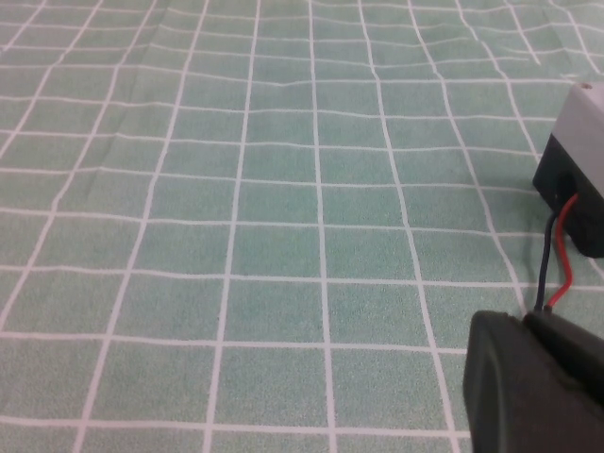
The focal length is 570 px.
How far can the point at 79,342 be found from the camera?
0.26 metres

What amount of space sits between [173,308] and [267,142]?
146mm

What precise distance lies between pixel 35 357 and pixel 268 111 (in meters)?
0.23

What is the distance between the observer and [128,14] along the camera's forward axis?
20.03 inches

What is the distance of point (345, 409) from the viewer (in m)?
0.24

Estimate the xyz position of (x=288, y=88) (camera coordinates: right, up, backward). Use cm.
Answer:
(-0.5, 10.8, -42.5)

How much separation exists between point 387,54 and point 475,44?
0.256ft

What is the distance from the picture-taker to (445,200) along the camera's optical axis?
336 mm

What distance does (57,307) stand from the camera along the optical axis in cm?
27.0

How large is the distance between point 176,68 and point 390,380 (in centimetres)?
30.2

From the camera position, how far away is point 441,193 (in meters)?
0.34

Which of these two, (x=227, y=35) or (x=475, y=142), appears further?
(x=227, y=35)

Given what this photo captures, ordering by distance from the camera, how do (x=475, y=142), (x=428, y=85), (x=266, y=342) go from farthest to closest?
(x=428, y=85) → (x=475, y=142) → (x=266, y=342)

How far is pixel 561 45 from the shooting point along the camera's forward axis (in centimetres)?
49.7

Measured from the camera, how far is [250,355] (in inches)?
9.98

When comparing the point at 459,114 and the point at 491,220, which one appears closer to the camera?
the point at 491,220

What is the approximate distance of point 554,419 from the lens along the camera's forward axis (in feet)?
0.26

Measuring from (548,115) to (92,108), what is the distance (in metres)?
0.32

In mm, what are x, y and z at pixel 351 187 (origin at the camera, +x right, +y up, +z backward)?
(34, 28, -343)

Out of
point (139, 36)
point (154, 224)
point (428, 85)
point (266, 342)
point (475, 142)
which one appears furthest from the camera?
point (139, 36)

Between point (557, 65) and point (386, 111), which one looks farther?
point (557, 65)

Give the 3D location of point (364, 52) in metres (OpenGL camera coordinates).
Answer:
(0.057, 0.150, -0.474)

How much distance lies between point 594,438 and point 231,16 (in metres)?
0.50
